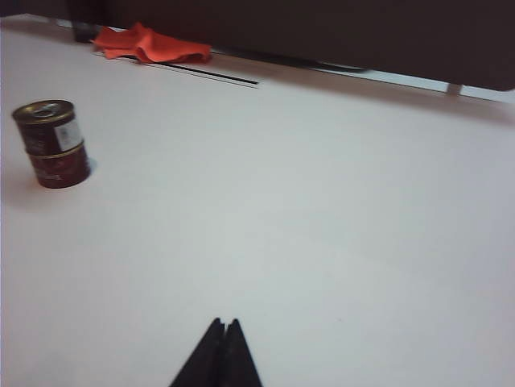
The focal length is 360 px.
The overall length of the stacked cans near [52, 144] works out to 8.7cm.
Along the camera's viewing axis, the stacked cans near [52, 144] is 34.9cm out.
